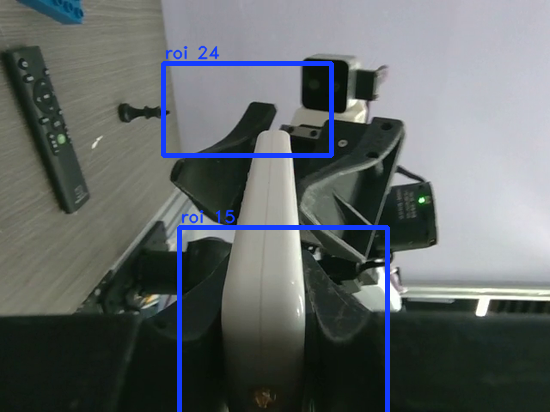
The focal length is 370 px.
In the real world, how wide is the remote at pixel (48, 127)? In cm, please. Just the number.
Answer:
3.2
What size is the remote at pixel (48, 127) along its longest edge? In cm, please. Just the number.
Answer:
15.0
